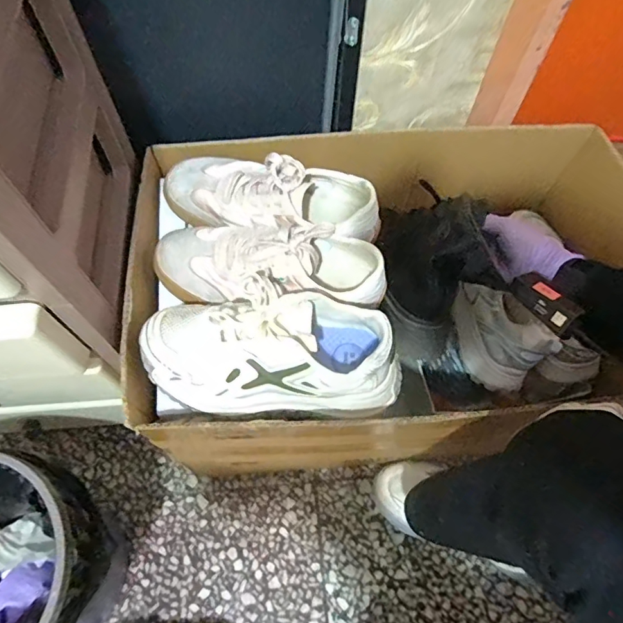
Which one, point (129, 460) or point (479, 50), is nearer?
point (479, 50)

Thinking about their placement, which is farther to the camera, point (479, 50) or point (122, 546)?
point (122, 546)

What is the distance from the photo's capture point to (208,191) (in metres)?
0.549

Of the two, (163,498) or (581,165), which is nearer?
(581,165)

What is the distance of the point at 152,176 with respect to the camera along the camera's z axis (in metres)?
0.592

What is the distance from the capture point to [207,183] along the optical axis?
1.808 ft

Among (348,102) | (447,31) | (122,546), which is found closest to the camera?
(447,31)

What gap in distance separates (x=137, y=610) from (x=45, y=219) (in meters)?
0.545

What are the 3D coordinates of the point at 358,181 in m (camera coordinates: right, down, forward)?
(0.052, -0.143, 0.533)

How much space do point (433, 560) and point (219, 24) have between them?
0.727 m

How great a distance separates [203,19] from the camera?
0.516 meters

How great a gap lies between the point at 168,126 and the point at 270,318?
31.9 centimetres

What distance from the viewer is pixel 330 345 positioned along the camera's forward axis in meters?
0.488

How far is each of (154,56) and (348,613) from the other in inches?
28.83

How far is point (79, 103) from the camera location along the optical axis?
450 mm

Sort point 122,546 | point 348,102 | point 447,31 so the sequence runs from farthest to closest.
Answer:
point 122,546 → point 348,102 → point 447,31

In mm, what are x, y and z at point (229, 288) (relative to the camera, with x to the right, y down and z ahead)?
(-86, -25, 513)

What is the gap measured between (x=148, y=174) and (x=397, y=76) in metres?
0.320

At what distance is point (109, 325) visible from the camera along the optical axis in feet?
1.522

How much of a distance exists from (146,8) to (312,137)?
0.222m

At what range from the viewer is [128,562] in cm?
67.1

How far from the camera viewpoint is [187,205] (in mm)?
556

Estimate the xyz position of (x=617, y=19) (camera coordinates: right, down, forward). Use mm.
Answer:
(603, -576, 957)
